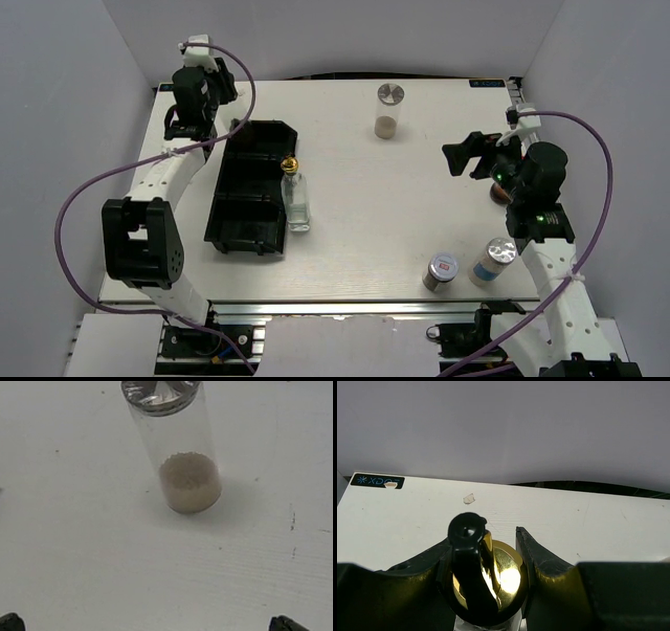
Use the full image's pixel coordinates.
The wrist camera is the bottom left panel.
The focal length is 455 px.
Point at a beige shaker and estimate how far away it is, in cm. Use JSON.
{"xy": [172, 429], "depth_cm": 39.0}
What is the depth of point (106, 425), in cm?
59.1
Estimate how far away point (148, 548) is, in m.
0.48
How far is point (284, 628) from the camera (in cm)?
13.1
